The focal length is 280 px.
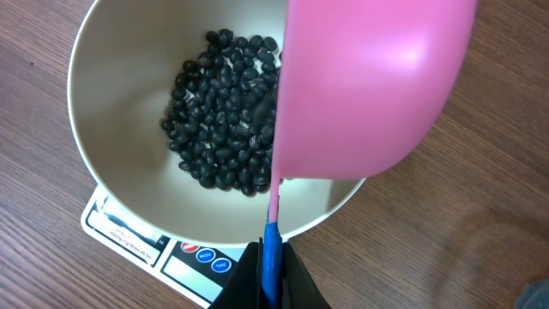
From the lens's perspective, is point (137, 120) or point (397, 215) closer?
point (137, 120)

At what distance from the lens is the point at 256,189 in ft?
0.633

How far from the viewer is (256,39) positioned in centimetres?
20.3

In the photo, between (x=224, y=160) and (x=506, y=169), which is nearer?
(x=224, y=160)

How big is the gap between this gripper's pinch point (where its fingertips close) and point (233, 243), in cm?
4.6

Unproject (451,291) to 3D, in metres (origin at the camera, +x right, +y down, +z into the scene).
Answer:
(0.151, 0.115, 0.231)

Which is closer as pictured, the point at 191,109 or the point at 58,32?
the point at 191,109

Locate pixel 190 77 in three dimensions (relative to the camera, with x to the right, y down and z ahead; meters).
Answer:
(-0.060, -0.056, 0.203)

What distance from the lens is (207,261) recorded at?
8.49 inches

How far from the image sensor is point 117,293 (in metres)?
0.234

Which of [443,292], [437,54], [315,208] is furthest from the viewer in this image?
[443,292]

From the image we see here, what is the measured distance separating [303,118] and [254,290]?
0.042m

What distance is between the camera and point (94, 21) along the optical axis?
0.146 meters

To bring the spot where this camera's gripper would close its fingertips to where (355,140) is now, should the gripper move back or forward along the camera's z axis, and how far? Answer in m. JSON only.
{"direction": "back", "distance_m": 0.024}

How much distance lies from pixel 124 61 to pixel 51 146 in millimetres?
139

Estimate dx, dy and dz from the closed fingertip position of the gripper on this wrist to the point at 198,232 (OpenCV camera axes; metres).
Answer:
(-0.038, 0.006, 0.050)

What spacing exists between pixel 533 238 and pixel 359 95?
27.6 centimetres

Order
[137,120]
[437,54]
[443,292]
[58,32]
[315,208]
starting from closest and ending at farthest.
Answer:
[437,54]
[315,208]
[137,120]
[443,292]
[58,32]

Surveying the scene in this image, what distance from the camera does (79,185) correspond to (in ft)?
0.792

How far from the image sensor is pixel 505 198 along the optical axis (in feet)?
0.776

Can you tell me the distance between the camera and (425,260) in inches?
9.18

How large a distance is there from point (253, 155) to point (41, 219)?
20.2 cm

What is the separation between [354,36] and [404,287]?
0.238 meters

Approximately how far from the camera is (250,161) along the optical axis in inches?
7.47

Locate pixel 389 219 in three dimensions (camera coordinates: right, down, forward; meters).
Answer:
(0.101, 0.056, 0.236)

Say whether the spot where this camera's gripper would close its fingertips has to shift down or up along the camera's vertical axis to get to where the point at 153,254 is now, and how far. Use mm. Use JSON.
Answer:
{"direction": "down", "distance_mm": 44}

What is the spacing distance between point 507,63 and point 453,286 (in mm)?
200
